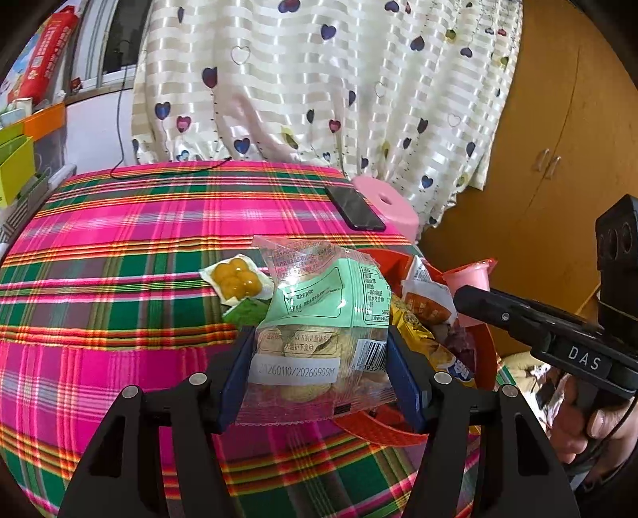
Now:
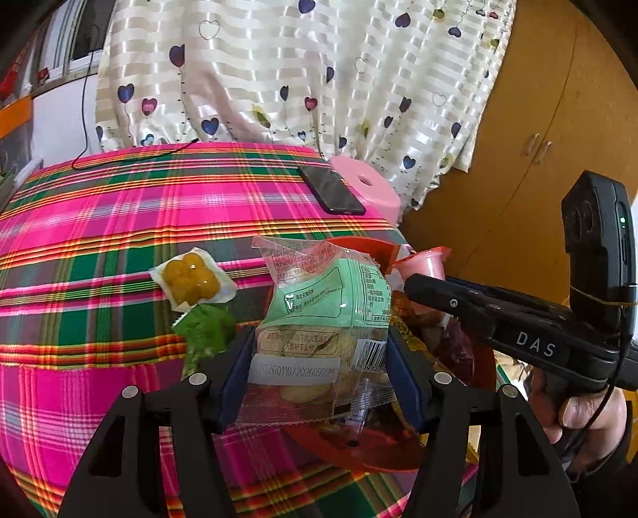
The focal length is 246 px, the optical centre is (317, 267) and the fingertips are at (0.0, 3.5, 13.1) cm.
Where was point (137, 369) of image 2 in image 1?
[188, 351]
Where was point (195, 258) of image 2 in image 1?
[240, 263]
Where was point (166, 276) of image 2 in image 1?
[215, 276]
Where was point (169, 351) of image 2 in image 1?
[217, 337]
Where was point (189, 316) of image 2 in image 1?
[238, 308]
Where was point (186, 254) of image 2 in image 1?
[232, 259]
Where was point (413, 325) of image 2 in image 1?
[425, 324]
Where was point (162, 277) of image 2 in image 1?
[211, 277]
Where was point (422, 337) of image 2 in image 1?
[434, 334]
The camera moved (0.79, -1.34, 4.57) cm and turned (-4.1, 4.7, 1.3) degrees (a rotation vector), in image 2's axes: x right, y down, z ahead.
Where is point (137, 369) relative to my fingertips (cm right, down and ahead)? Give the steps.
Same point in image 1: (188, 351)
Lens distortion: too large to triangulate
Estimated depth ≈ 13.9 cm
Right of the camera ≈ -13.8 cm
Down from the camera ≈ 7.8 cm
Offset = (right, down, depth) - fingertips = (-13.8, 7.8, 13.9) - (0.0, 3.5, 13.1) = (-13.8, 4.3, 0.8) cm
Between the fingers? no
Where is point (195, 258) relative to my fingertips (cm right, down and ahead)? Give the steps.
Same point in image 1: (240, 263)
Lens distortion: too large to triangulate
Estimated depth ≈ 21.2 cm
Right of the camera ≈ -11.5 cm
Down from the camera ≈ -0.8 cm
Offset = (right, down, depth) - fingertips = (-11.5, -0.8, 21.2) - (0.0, 3.5, 13.1) = (-11.5, -4.3, 8.1) cm
Between the fingers? no
